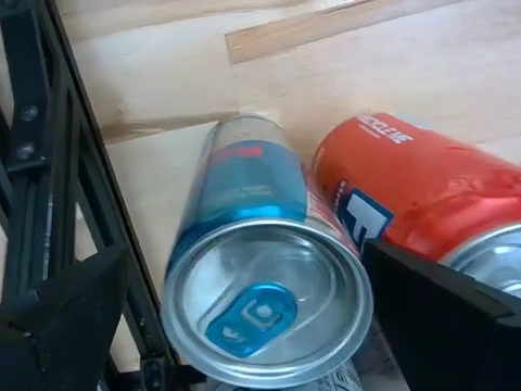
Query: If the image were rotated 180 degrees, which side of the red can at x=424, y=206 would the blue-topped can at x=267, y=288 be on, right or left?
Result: right
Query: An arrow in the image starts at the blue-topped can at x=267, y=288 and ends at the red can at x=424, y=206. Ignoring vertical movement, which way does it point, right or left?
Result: right
